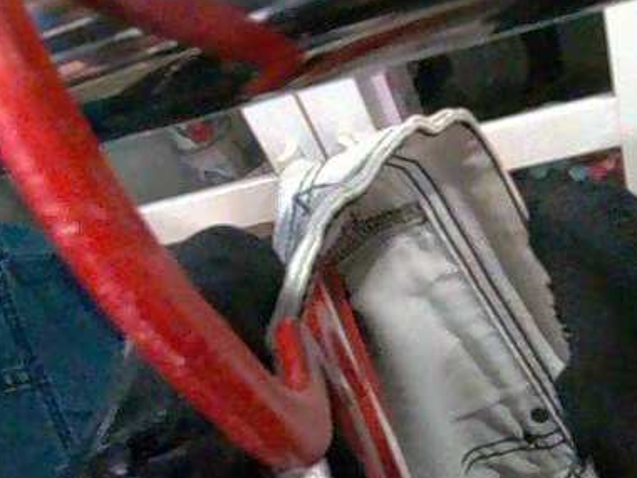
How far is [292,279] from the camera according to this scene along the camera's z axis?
85mm

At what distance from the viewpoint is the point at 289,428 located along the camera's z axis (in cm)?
6.0

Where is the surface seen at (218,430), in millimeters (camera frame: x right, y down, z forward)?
(-8, 16, 60)

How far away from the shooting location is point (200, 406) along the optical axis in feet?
0.19

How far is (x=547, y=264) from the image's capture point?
0.09 metres

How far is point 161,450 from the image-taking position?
6.1cm

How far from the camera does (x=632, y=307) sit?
0.07m

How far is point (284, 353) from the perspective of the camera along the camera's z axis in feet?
0.23

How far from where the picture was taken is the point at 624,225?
77mm

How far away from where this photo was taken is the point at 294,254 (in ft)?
0.30
